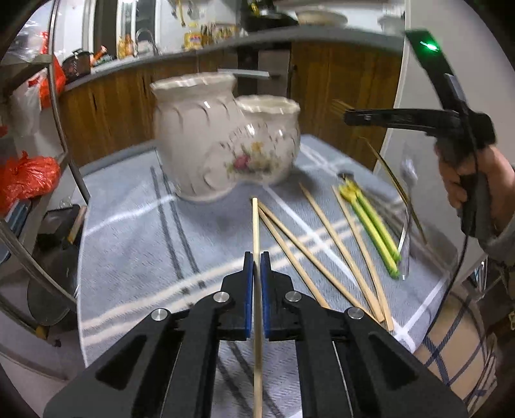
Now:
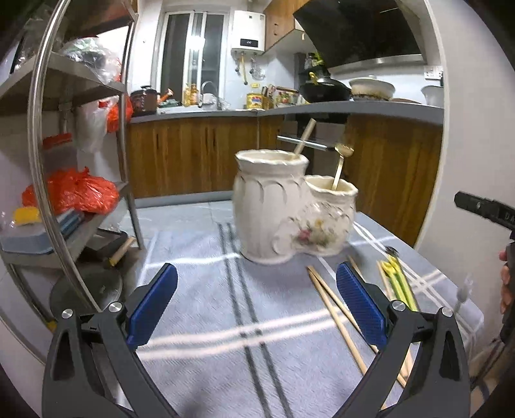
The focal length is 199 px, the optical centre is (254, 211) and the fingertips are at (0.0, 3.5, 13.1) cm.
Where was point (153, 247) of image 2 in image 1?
[89, 211]
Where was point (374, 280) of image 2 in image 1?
[331, 207]
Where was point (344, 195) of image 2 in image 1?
[284, 113]
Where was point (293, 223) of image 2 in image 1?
[224, 150]
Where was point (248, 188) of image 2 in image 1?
[166, 119]
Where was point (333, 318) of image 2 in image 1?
[287, 255]
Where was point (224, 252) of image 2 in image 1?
[158, 197]
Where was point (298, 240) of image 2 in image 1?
[235, 169]
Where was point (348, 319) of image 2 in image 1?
[304, 255]
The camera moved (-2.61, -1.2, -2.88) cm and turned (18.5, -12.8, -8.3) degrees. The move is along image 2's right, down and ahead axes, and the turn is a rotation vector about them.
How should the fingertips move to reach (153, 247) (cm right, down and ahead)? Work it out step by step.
Same point in image 1: (89, 211)
Lens distortion: too large to triangulate
Depth ~ 26.8 cm
Right of the camera ~ -15.2 cm
Down from the camera ~ 5.4 cm
Offset = (right, down, depth) - fingertips = (-15.2, 5.4, 26.8) - (0.0, 3.5, 13.1) = (-15.2, 1.9, 13.7) cm
Is that point where the fingertips would close? no
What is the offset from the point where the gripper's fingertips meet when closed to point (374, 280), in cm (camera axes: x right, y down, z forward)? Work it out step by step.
Same point in image 1: (331, 207)
Lens distortion: too large to triangulate
Depth ~ 21.5 cm
Right of the camera ~ 15.8 cm
Down from the camera ~ 9.1 cm
Offset = (right, down, depth) - fingertips = (15.8, 9.1, 21.5) - (0.0, 3.5, 13.1) = (15.8, 5.6, 8.4) cm
Is that point where the fingertips would close? no
